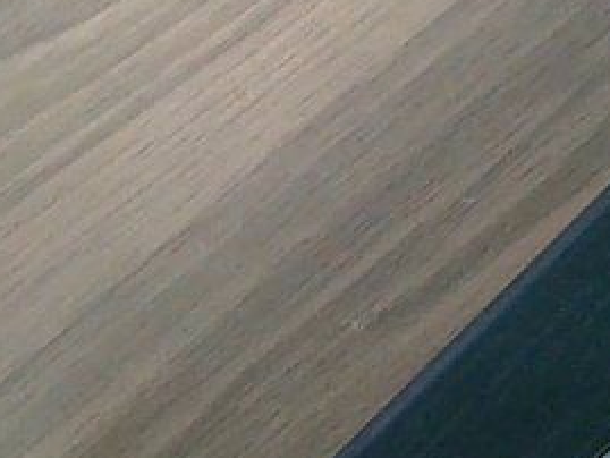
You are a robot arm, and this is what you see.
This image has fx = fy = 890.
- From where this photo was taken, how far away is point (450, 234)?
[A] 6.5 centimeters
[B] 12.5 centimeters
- B
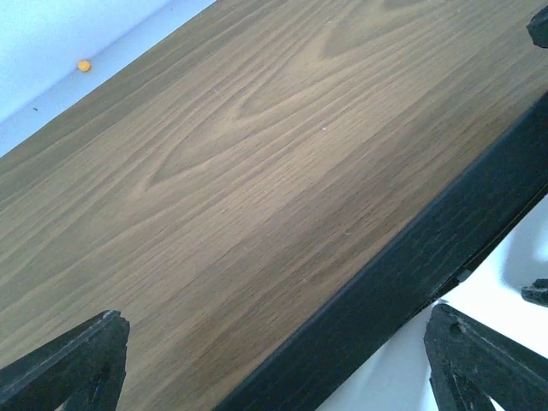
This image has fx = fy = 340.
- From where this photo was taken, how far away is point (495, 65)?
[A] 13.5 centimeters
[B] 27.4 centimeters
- A
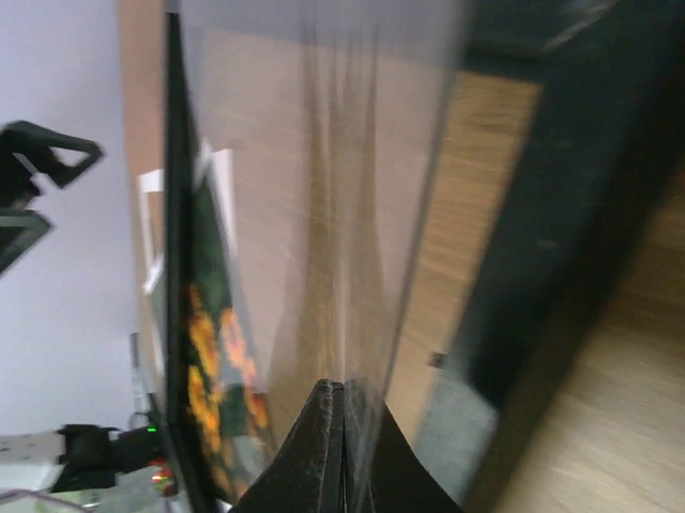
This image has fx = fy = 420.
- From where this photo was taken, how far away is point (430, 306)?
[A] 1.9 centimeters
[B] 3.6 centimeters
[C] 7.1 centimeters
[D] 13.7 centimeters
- D
